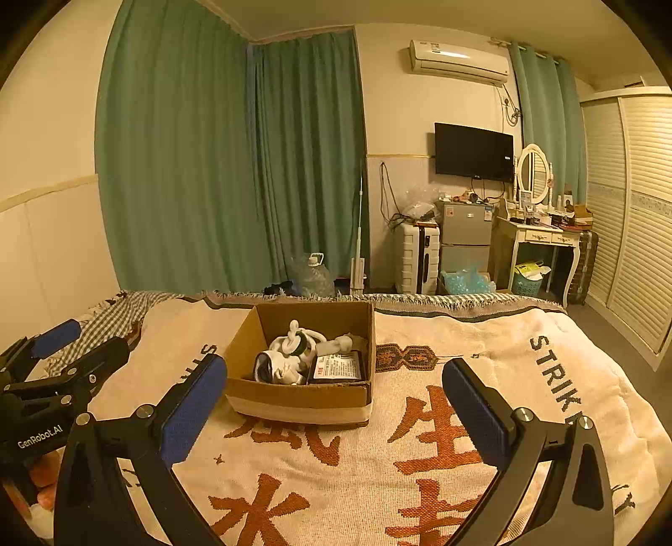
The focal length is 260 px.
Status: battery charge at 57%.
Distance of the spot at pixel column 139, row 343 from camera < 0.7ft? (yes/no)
no
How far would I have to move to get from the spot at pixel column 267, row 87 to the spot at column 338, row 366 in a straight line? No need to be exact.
around 8ft
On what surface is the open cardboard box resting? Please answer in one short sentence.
The box is resting on a cream woven blanket with printed characters.
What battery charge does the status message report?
57%
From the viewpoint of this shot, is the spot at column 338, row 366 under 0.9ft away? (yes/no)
no
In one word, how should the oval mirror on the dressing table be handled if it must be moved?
Carefully
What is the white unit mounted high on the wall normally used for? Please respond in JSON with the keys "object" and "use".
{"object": "air conditioner", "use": "cooling or heating the air in a room"}
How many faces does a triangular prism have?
Five faces
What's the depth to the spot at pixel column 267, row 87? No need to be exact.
around 6ft
